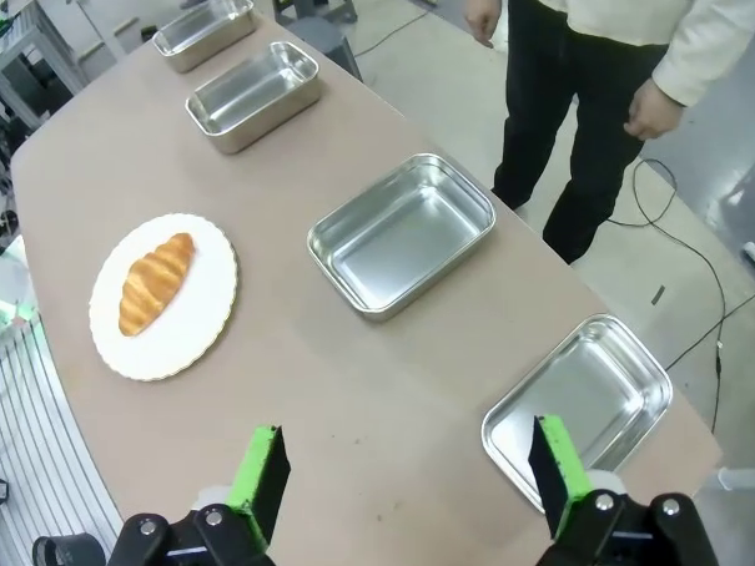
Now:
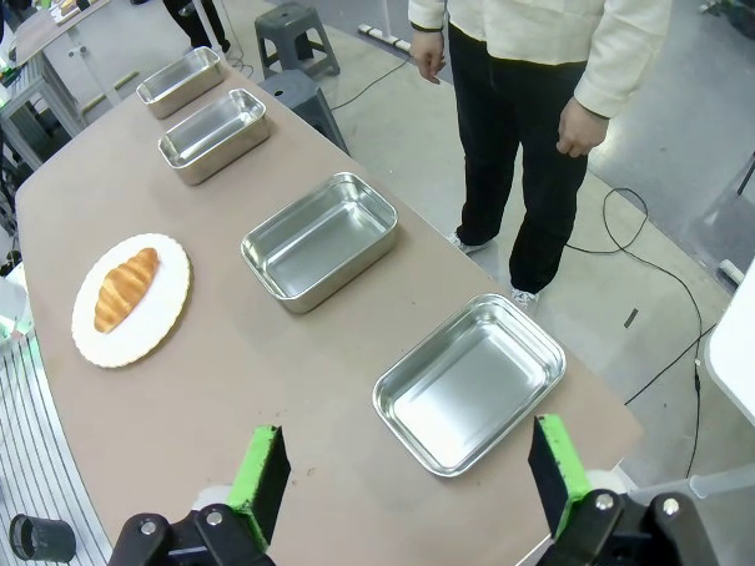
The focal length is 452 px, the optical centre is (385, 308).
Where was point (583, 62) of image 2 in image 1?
[665, 45]
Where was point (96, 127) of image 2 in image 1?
[104, 82]
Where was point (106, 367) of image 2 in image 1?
[139, 379]
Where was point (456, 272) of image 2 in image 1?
[551, 278]
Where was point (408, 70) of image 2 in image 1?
[432, 21]
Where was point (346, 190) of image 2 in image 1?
[426, 173]
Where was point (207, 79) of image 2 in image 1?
[238, 28]
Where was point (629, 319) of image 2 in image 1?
[656, 296]
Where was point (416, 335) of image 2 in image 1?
[511, 351]
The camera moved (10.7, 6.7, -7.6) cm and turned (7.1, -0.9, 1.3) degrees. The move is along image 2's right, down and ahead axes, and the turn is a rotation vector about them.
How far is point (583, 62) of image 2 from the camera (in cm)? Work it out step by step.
In image 1: (665, 45)
Lens distortion: too large to triangulate
Depth ≈ 68.4 cm
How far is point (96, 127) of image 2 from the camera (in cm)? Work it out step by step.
In image 1: (104, 82)
Lens distortion: too large to triangulate
Depth ≈ 86.3 cm
